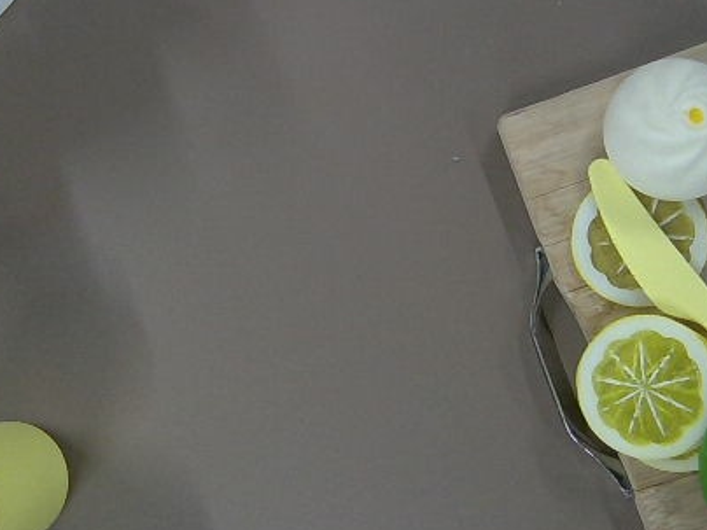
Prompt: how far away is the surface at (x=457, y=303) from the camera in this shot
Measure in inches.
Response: Approximately 14.9 inches.

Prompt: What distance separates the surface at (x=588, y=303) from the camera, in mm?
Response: Approximately 356 millimetres.

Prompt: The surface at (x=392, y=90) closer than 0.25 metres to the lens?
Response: No.

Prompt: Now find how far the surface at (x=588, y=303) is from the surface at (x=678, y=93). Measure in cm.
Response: Approximately 9.7 centimetres.

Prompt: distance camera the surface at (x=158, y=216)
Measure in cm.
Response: Approximately 39.9 centimetres.

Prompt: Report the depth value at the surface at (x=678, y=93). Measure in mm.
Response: Approximately 317 millimetres.

